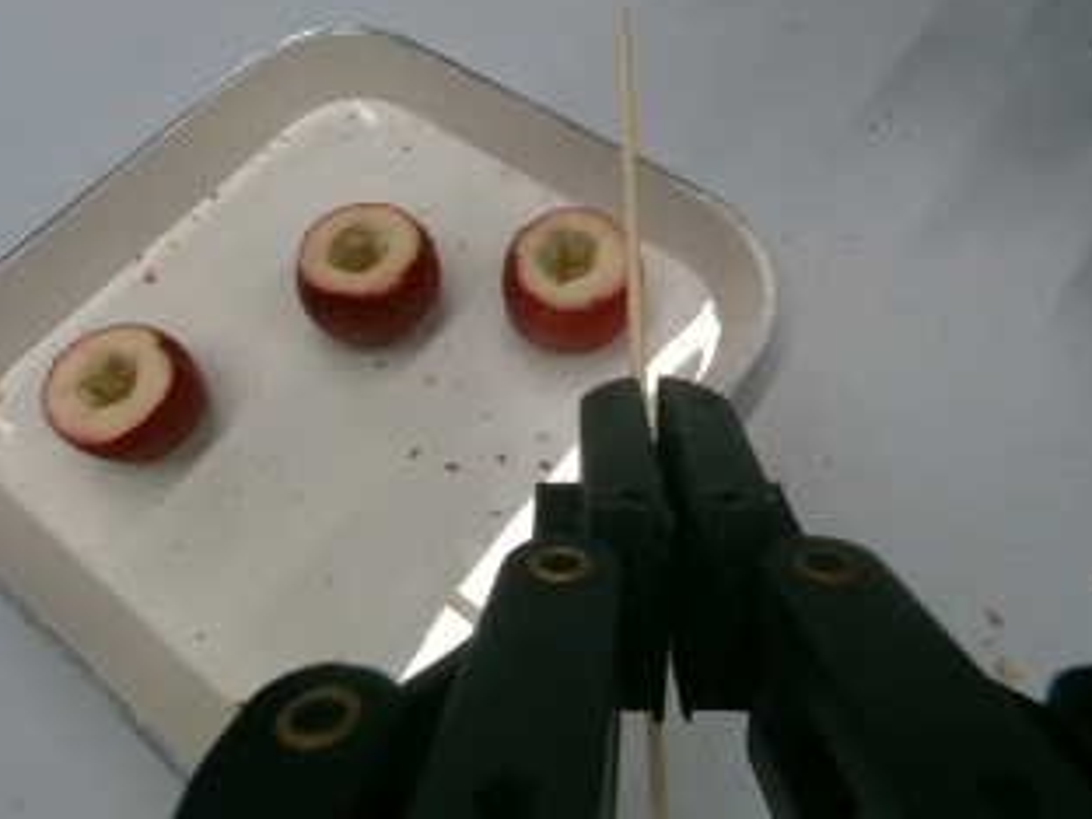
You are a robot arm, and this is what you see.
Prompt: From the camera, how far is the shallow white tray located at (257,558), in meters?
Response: 0.155 m

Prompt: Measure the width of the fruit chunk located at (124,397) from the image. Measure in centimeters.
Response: 3.0 cm

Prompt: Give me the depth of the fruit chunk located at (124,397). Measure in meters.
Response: 0.161 m

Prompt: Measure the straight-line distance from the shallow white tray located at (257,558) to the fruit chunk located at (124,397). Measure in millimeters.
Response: 46 mm

